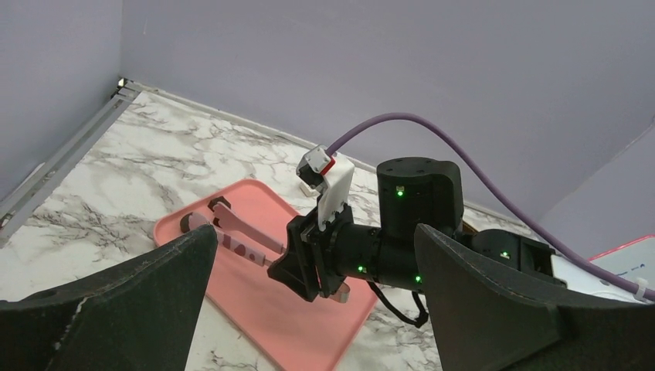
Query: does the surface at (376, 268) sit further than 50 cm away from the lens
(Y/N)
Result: N
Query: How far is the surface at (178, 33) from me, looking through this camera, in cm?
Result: 64.4
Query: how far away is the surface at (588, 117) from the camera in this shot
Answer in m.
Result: 0.814
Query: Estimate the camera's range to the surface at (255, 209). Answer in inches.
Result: 22.3
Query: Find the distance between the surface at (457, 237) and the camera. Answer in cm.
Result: 29.3
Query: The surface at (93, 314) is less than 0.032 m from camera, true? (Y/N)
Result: N
